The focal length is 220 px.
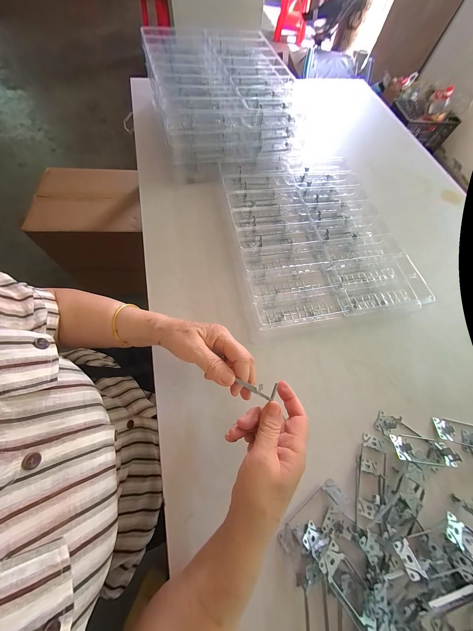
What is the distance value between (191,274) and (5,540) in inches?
15.58

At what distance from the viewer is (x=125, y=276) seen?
1.06 metres

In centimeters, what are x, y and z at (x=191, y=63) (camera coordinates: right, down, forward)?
(-10.6, -59.0, 51.0)

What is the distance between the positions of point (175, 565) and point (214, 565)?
0.09 m

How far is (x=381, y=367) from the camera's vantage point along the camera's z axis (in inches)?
15.67

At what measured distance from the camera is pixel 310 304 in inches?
16.14

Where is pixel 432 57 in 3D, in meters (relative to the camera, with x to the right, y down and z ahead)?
(1.459, -1.921, 1.624)

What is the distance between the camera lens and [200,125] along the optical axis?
0.44 meters

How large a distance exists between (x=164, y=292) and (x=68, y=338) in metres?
0.18

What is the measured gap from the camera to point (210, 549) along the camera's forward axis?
0.24 m

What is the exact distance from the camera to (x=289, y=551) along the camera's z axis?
280 mm

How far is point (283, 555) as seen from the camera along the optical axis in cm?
28.1

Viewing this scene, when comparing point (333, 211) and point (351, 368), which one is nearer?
point (351, 368)

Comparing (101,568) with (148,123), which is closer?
(101,568)

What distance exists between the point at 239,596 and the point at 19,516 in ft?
0.67

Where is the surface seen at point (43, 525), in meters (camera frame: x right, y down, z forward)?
(-0.155, 0.169, 0.175)

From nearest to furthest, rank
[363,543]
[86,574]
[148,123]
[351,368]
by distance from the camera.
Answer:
[86,574] < [363,543] < [351,368] < [148,123]

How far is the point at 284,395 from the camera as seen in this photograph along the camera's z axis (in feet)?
0.94

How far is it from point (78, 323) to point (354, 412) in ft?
1.52

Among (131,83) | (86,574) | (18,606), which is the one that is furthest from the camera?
(131,83)

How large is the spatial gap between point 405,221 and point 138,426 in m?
0.76

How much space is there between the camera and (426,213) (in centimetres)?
57.2

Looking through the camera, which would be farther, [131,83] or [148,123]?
[131,83]
